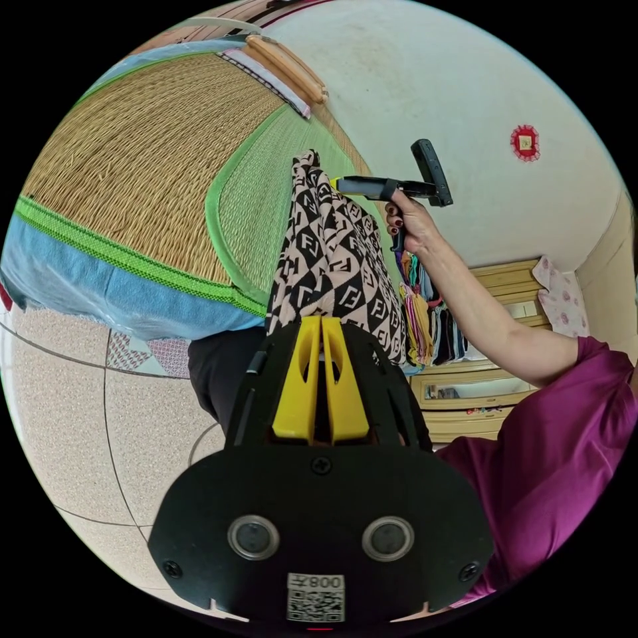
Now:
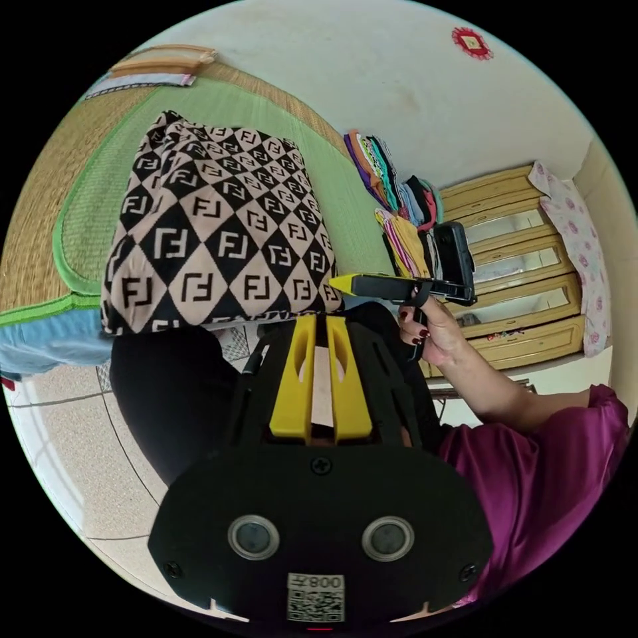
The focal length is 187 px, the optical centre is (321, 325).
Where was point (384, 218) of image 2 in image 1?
[406, 293]
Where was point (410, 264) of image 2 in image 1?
[419, 337]
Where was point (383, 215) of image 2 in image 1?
[405, 290]
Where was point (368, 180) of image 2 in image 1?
[400, 255]
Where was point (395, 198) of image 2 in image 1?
[415, 275]
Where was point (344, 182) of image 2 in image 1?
[386, 256]
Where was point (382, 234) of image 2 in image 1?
[401, 306]
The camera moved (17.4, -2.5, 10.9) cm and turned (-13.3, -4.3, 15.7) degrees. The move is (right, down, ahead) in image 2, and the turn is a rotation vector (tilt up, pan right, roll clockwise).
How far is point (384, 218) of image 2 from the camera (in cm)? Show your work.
In image 1: (406, 293)
Lens distortion: too large to triangulate
Depth ≈ 87.0 cm
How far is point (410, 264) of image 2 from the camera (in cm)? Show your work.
In image 1: (419, 337)
Lens distortion: too large to triangulate
Depth ≈ 79.9 cm
